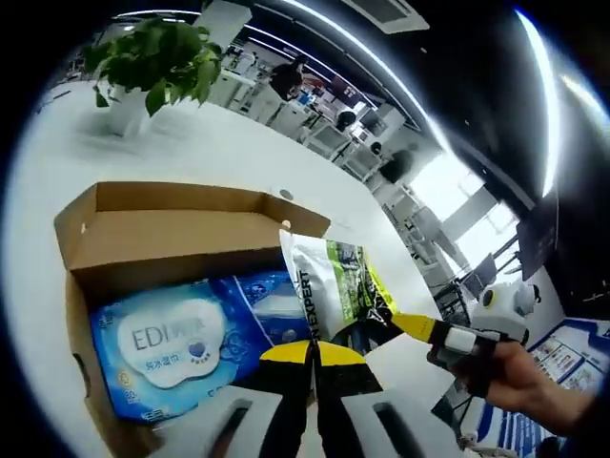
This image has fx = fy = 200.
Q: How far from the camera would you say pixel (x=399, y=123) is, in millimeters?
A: 4659 millimeters
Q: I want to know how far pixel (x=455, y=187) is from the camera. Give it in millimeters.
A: 3727 millimeters
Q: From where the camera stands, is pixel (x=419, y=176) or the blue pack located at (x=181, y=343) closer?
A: the blue pack located at (x=181, y=343)
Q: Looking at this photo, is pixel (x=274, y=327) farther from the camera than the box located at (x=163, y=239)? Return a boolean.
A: true
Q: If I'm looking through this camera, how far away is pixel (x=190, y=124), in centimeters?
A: 43.3 centimeters
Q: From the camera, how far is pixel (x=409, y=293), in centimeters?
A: 60.4 centimeters
